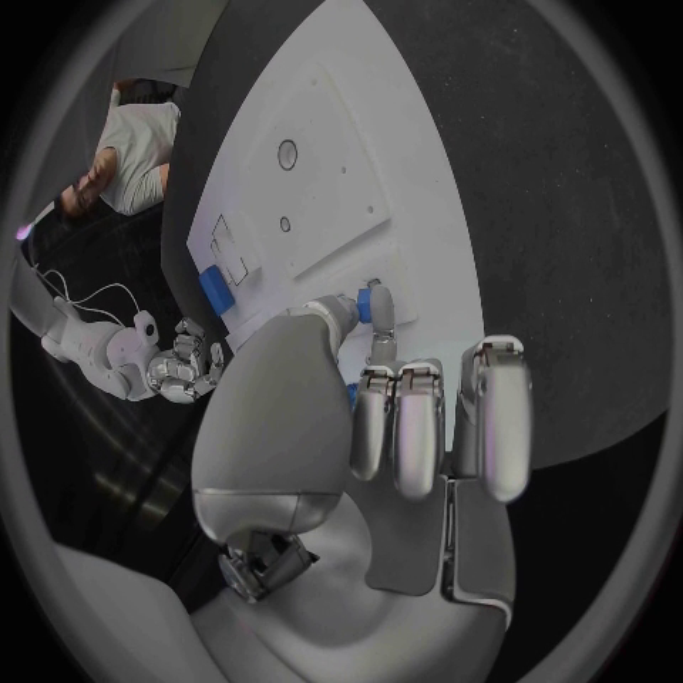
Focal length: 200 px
**Estimate depth: the spot at pixel column 192, row 205. Roughly is fine. Answer in a sentence.**
The distance between the lens and the spot at pixel column 192, row 205 is 228 millimetres.

**Is the spot at pixel column 244, row 275 nearer to the camera than the spot at pixel column 185, row 201, or the other way round? Answer in a sentence.**
Between the spot at pixel column 185, row 201 and the spot at pixel column 244, row 275, the one more in the foreground is the spot at pixel column 244, row 275.

**what is distance of the spot at pixel column 248, row 154 to the camera
Roughly is fine. Answer in a sentence.**
The camera depth at the spot at pixel column 248, row 154 is 145 millimetres.

**Say whether the spot at pixel column 470, row 302 sits closer to the lens than the spot at pixel column 248, row 224 does.**
yep

**If I drew a straight line from the spot at pixel column 248, row 154 to the spot at pixel column 248, row 224, how long would it be? Roughly is fine. Answer in a sentence.**
Measured point to point, the spot at pixel column 248, row 154 and the spot at pixel column 248, row 224 are 63 millimetres apart.

**Tell me the distance from the viewpoint to the spot at pixel column 332, row 155. Roughly is fine. Answer in a sentence.**
The distance from the camera to the spot at pixel column 332, row 155 comes out to 115 millimetres.

**How far apart, point to point, are the spot at pixel column 192, row 205 and the spot at pixel column 332, row 155? Roughly is fine. Answer in a sentence.**
The Euclidean distance from the spot at pixel column 192, row 205 to the spot at pixel column 332, row 155 measures 273 millimetres.

